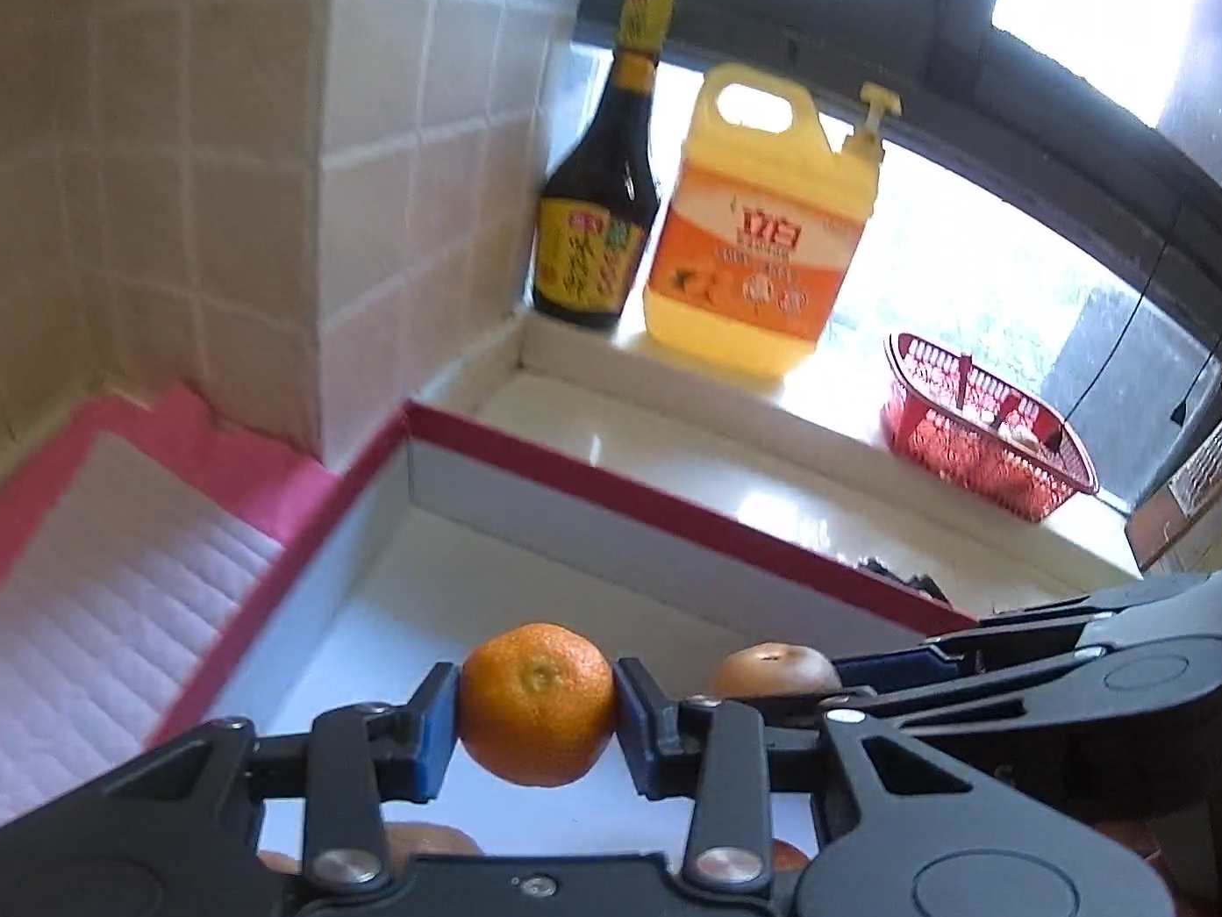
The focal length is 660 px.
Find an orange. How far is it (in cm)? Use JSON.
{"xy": [535, 691], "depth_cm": 12.8}
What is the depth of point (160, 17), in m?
0.182
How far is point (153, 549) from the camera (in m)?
0.271
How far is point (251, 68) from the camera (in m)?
0.192
